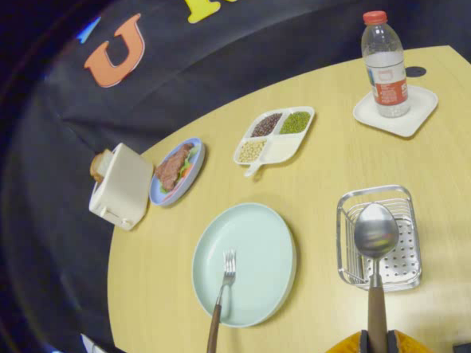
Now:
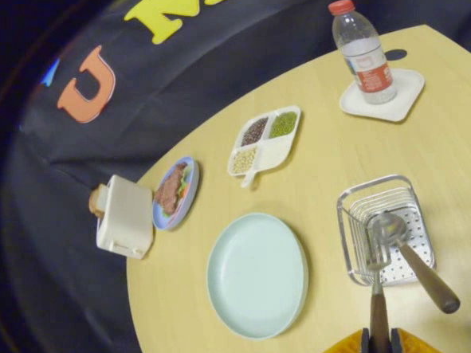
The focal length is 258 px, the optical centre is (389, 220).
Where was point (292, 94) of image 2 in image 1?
[308, 95]
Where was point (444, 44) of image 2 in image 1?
[463, 67]
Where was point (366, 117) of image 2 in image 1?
[377, 128]
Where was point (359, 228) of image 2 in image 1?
[354, 231]
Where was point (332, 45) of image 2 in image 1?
[358, 54]
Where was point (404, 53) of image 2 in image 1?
[423, 71]
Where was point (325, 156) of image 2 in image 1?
[331, 160]
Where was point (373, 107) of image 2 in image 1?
[385, 119]
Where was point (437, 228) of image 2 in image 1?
[428, 242]
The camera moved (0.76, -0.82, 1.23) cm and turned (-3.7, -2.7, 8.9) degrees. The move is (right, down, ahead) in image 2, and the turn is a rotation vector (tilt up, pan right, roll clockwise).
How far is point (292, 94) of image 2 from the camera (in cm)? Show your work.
In image 1: (308, 95)
Lens distortion: too large to triangulate
Depth ~ 49.6 cm
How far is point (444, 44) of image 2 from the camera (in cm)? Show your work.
In image 1: (463, 67)
Lens distortion: too large to triangulate
Depth ~ 43.5 cm
